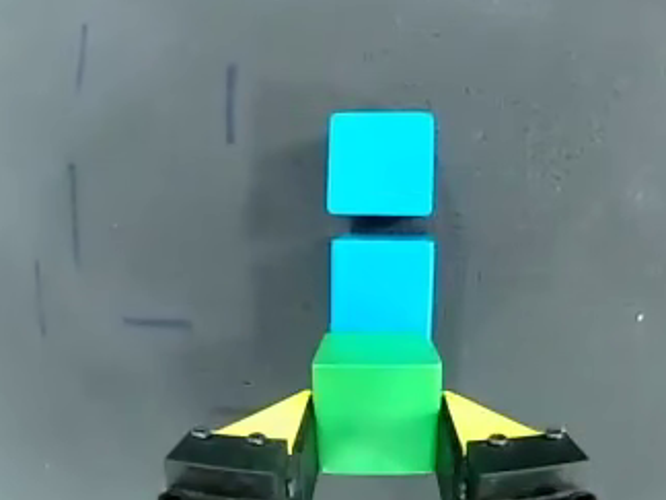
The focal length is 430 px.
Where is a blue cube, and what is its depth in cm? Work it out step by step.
Position in the image: (381, 151)
Opposite edges: (329, 163), (432, 163)
Size in pixels = 432 − 329 = 103 px
Actual size ≈ 2.9 cm
Depth = focal length × actual size / size in pixels = 430 × 2.9 / 103 = 12.1 cm
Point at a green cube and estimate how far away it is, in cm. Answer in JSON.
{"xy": [377, 383], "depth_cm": 9.5}
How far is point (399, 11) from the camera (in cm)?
14.8
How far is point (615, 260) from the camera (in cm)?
14.5
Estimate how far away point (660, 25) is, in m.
0.139
